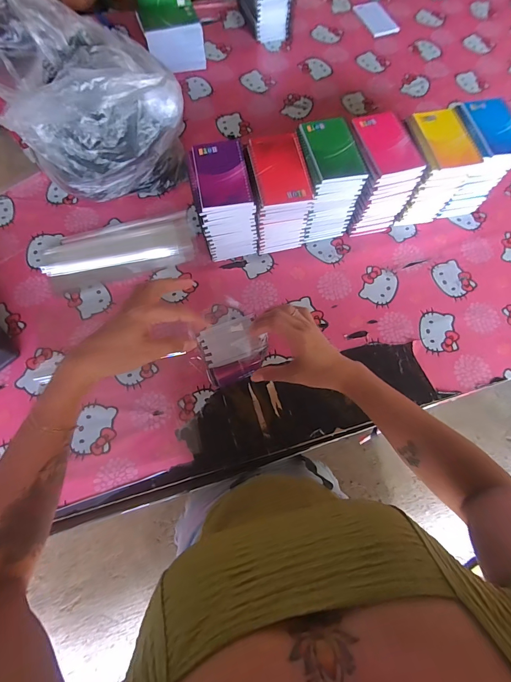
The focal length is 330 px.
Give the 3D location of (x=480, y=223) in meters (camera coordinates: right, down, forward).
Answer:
(0.489, -0.256, 0.724)

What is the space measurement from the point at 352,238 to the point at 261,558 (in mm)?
618

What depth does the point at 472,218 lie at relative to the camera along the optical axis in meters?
0.725

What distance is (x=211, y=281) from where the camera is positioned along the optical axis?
652 millimetres

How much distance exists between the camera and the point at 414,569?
0.725 feet

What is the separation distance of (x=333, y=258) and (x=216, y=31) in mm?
793

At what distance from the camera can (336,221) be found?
65.6cm

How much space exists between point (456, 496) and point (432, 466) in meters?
0.040

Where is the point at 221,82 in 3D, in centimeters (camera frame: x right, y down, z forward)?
(-8.7, -66.3, 85.5)

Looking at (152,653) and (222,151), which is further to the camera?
(222,151)

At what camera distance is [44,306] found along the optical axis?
624 millimetres

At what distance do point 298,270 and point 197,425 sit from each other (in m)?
0.352

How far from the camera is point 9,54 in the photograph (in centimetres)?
56.6

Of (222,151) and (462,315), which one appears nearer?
(222,151)

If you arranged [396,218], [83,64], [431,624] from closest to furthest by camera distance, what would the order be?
[431,624] < [83,64] < [396,218]

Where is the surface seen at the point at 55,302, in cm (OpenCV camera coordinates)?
(-37.7, -7.2, 62.8)

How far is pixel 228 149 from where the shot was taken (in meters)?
0.558

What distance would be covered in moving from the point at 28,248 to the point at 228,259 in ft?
1.310

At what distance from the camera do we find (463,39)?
958 millimetres

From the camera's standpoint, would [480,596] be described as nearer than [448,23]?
Yes

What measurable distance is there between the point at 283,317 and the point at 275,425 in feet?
0.720

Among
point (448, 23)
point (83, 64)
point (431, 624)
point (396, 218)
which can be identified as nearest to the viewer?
point (431, 624)

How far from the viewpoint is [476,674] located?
0.171m
